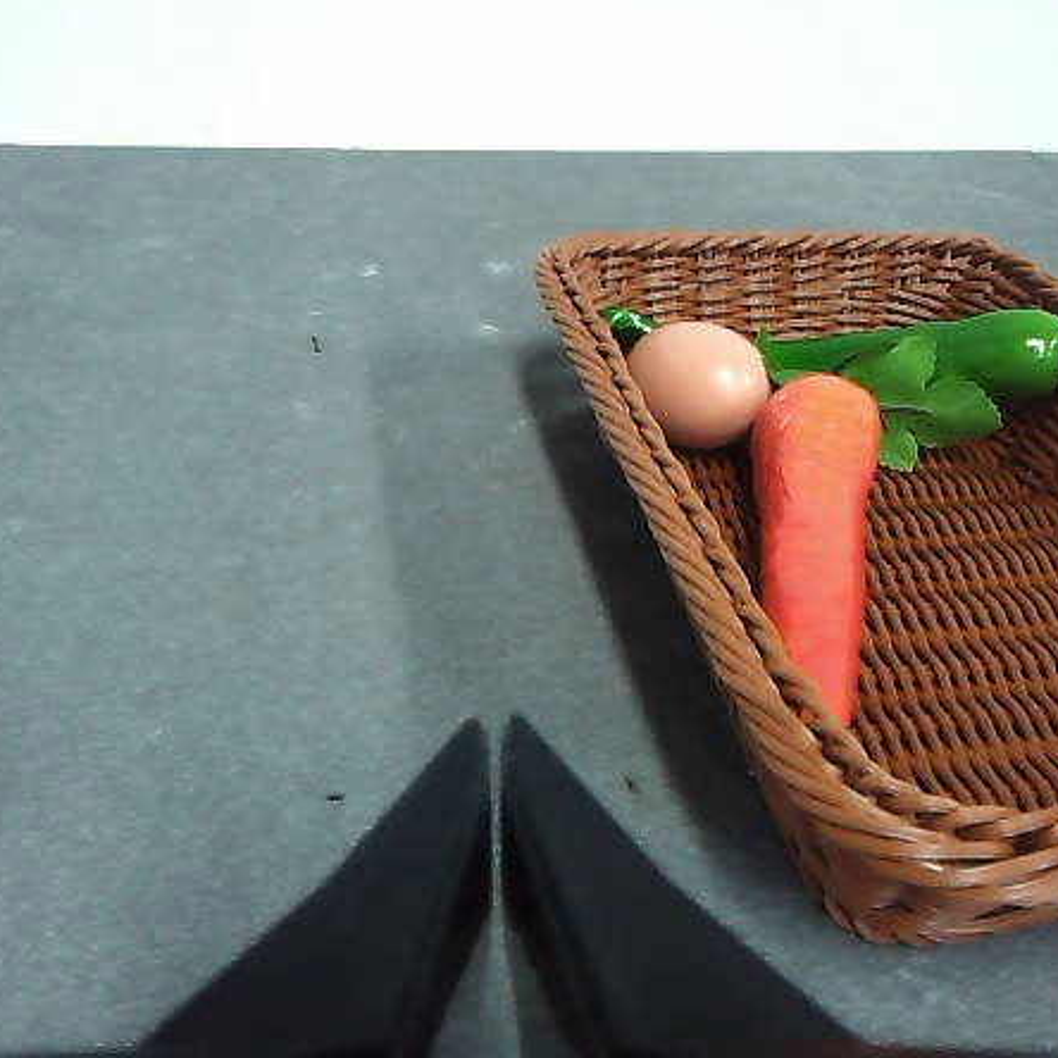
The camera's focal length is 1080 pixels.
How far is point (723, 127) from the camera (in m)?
0.737
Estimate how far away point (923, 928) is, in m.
0.220
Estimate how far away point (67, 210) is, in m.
0.577
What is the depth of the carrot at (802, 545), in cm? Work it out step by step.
Physical span ≈ 2.8 cm
Edges: (761, 542), (863, 551)
Span in the image = sqrt((863 - 761)^2 + (551 - 542)^2) = 102 px
Distance = focal length * physical span / span in the image = 1080 * 2.8 / 102 = 29.6 cm
